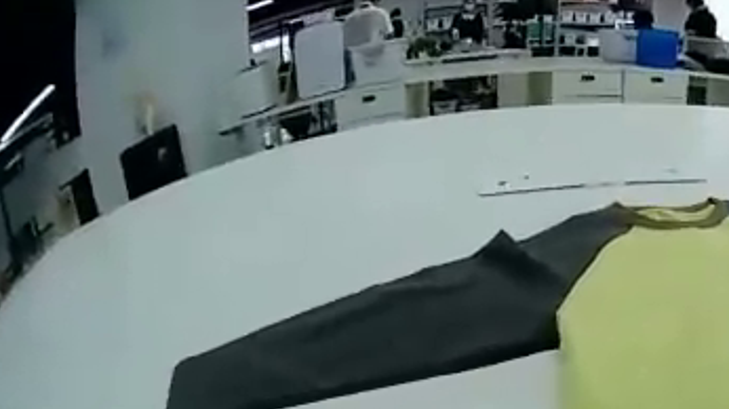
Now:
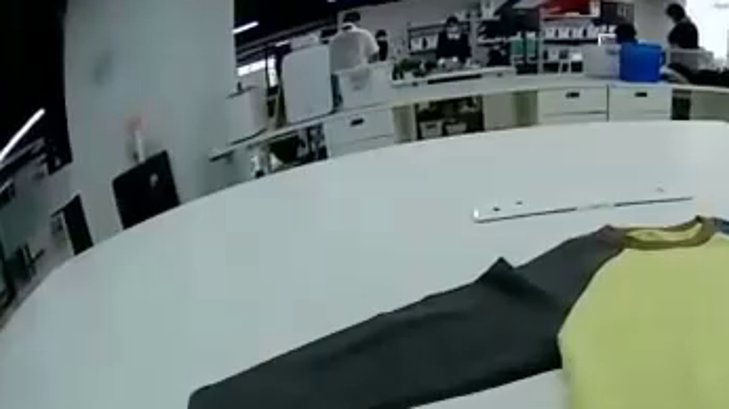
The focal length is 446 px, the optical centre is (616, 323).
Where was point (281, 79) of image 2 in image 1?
[293, 55]
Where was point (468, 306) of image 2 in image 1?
[466, 280]
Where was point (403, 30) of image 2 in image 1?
[419, 10]
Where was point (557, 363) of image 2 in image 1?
[555, 343]
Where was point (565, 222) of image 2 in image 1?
[572, 198]
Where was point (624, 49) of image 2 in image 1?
[641, 35]
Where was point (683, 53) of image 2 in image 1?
[701, 42]
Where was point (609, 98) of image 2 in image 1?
[625, 82]
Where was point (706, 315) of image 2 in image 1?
[716, 299]
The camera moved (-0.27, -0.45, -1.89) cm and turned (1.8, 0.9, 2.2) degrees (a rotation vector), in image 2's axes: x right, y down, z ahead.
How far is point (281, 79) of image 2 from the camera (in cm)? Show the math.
Same point in image 1: (293, 55)
Lens distortion: too large to triangulate
Depth ≈ 149.3 cm
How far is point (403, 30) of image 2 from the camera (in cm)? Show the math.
Same point in image 1: (419, 10)
Lens distortion: too large to triangulate
Depth ≈ 492.0 cm
